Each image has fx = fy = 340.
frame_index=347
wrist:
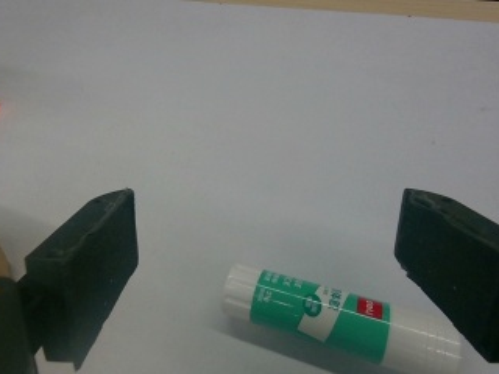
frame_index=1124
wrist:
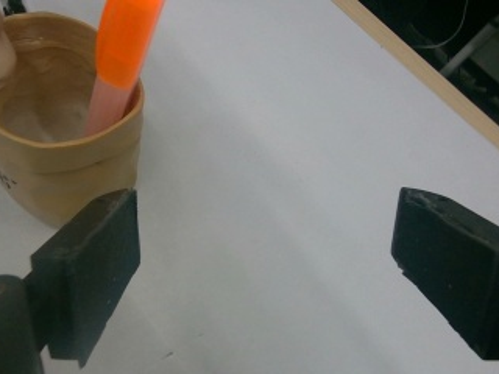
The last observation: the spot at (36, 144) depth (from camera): 12.0 cm.
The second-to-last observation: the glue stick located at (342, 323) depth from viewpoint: 13.9 cm.
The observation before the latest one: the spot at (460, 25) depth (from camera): 31.4 cm.
